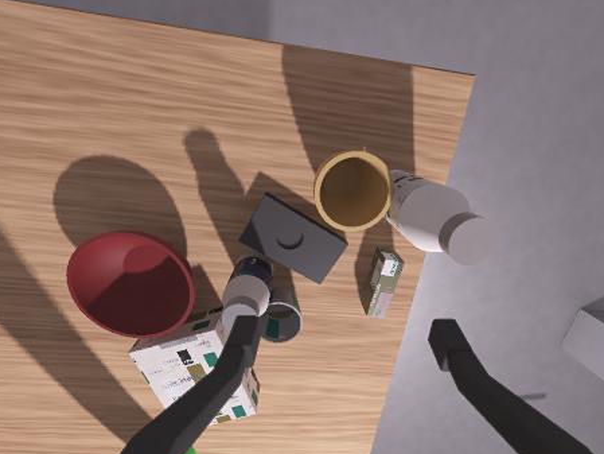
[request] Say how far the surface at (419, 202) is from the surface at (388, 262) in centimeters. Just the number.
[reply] 10.8
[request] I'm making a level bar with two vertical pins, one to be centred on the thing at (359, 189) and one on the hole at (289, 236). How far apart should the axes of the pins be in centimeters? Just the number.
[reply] 7.8
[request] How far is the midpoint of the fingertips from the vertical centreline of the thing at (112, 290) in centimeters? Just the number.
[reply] 19.2
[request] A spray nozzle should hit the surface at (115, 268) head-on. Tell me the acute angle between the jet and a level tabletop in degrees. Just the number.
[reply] 46
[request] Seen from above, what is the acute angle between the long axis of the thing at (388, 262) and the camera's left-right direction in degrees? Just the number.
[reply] 78
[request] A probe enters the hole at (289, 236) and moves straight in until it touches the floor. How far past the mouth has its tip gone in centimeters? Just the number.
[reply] 0.3
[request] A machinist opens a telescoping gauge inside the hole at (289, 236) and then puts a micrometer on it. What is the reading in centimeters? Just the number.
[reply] 2.9
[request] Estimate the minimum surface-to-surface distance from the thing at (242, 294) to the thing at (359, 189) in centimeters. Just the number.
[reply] 8.5
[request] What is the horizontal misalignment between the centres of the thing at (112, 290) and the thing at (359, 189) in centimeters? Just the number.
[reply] 22.9
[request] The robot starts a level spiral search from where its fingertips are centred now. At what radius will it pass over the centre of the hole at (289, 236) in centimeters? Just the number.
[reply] 3.8
